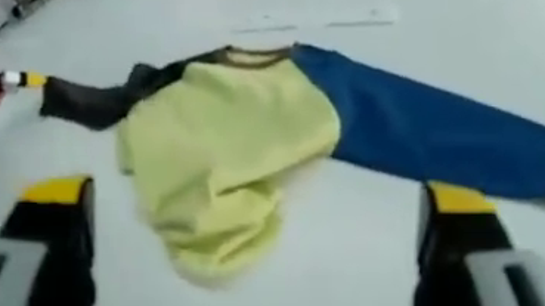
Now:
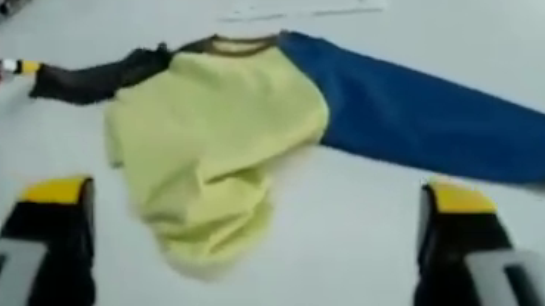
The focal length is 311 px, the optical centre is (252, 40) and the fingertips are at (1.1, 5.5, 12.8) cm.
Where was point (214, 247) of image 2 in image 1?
[224, 257]
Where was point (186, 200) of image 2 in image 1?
[197, 209]
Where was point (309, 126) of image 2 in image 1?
[320, 139]
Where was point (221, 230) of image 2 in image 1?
[231, 240]
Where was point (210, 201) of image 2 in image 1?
[220, 212]
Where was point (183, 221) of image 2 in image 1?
[193, 230]
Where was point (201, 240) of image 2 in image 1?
[211, 249]
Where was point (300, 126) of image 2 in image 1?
[312, 138]
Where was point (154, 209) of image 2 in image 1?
[164, 217]
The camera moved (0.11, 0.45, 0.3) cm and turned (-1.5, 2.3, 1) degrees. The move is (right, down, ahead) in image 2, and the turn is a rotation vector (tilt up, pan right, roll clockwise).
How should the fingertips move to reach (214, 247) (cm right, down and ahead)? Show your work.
Match in image 1: (224, 257)
Lens distortion: too large to triangulate
Depth ≈ 21.7 cm
Right of the camera ≈ -3.1 cm
Down from the camera ≈ 17.3 cm
From the fingertips = (right, down, depth) − fingertips = (-3.1, 17.3, 21.7) − (1.1, 5.5, 12.8) = (-4.2, 11.8, 8.9) cm
Between the fingers? no
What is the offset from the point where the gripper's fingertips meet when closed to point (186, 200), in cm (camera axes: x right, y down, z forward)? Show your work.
Match in image 1: (197, 209)
Lens distortion: too large to triangulate
Depth ≈ 23.6 cm
Right of the camera ≈ -5.6 cm
Down from the camera ≈ 13.6 cm
From the fingertips = (right, down, depth) − fingertips = (-5.6, 13.6, 23.6) − (1.1, 5.5, 12.8) = (-6.7, 8.1, 10.8) cm
Between the fingers? no
